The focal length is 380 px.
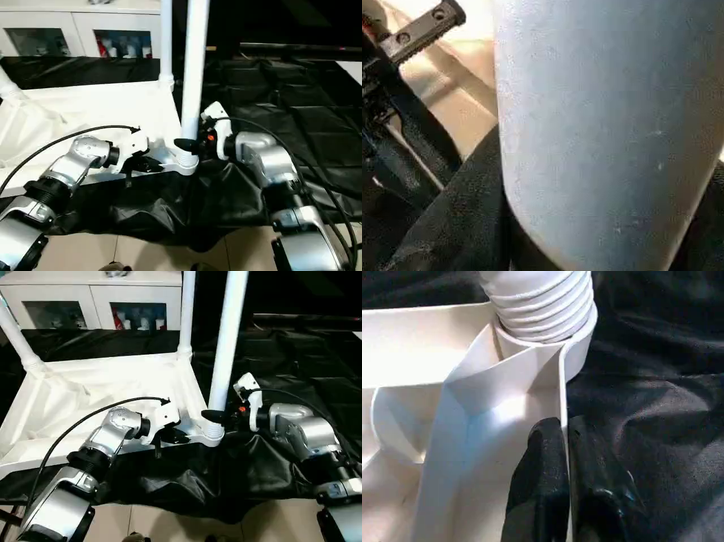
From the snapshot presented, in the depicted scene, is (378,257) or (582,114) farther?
(378,257)

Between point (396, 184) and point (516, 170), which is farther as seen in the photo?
point (396, 184)

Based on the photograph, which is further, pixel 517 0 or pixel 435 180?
pixel 435 180

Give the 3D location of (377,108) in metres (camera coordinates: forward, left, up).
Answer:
(0.206, 0.088, 0.015)

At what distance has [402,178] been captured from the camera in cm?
20.2

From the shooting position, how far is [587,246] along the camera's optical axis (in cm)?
6.5

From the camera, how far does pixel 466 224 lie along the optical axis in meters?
0.067

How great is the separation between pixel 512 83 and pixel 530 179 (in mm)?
17

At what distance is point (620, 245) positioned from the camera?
0.210 feet

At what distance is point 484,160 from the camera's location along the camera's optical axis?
0.265 feet

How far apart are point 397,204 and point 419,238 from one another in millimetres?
210

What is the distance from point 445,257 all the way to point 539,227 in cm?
1.7

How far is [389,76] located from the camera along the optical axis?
8.01 inches

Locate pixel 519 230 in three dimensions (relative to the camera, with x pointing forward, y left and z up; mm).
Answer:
(73, 5, -18)

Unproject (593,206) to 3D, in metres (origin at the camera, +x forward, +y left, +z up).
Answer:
(0.060, -0.008, -0.011)

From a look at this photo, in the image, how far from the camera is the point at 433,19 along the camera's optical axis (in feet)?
0.705

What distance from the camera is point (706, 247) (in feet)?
0.223

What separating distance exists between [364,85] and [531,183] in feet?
0.533

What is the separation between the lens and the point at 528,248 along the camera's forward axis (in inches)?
2.89

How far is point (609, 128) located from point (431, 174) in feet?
0.571
